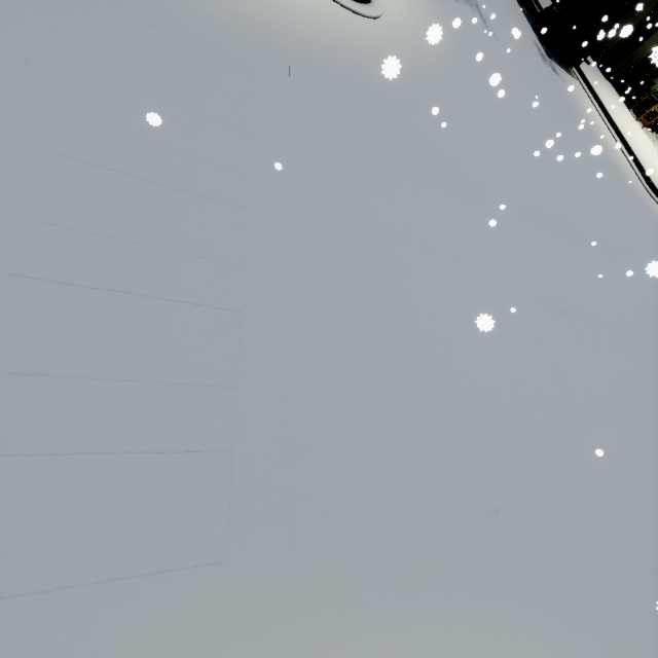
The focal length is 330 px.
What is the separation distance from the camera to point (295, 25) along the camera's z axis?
6473mm

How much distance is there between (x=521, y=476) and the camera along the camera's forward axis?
4.41 meters

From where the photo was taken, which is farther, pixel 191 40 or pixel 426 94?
pixel 426 94

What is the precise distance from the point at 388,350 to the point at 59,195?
12.5 feet

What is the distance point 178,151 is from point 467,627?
238 inches

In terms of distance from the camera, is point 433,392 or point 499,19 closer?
point 433,392

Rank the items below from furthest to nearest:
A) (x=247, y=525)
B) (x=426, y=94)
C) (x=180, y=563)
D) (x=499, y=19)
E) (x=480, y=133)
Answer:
1. (x=499, y=19)
2. (x=480, y=133)
3. (x=426, y=94)
4. (x=247, y=525)
5. (x=180, y=563)

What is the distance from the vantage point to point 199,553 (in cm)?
254

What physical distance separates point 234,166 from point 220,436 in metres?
3.37

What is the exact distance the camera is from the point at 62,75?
365 centimetres

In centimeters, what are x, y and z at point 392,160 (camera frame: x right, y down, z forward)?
(117, -311, 609)

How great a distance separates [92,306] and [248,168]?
266 cm

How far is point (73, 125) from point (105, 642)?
15.0 ft

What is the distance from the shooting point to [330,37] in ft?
22.8

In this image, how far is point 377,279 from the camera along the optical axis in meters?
4.66

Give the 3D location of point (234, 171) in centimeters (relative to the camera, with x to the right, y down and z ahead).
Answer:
(-121, -203, 424)

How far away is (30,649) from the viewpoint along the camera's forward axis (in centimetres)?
199

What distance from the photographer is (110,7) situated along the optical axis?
14.4 ft

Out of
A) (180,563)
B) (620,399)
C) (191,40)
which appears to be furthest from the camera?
(620,399)

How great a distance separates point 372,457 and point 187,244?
303 cm

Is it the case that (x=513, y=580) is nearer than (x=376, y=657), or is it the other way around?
(x=376, y=657)

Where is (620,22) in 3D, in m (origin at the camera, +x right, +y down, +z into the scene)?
(14.11, -14.86, 15.93)

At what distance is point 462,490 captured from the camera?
388 cm
